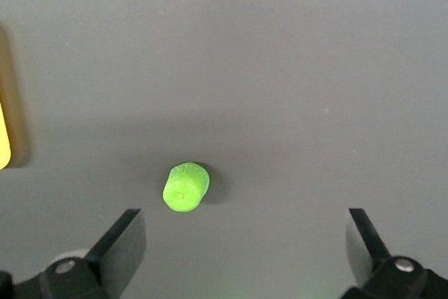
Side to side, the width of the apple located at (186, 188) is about 2.6 inches.
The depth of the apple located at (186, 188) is 21.6 inches.
